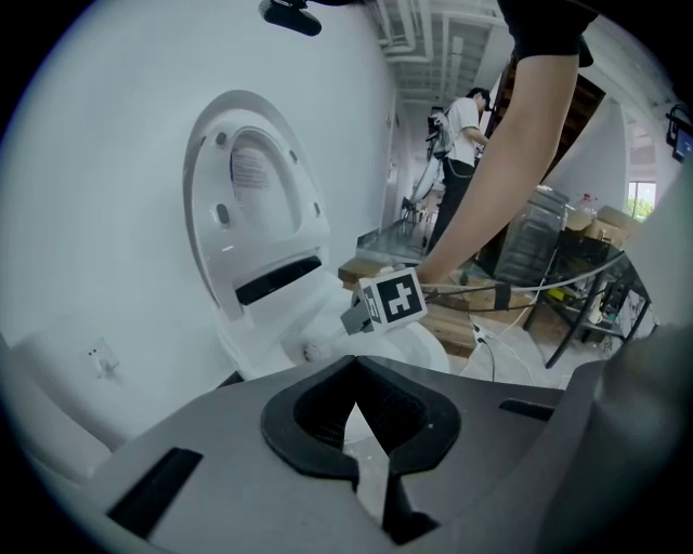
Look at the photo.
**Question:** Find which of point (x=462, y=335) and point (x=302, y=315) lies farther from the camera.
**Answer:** point (x=462, y=335)

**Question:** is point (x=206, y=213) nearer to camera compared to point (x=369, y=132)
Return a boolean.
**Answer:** true

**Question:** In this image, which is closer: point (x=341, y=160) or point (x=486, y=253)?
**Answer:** point (x=341, y=160)

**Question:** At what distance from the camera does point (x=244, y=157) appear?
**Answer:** 337 millimetres

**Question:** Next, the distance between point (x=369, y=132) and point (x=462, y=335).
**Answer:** 1829 millimetres

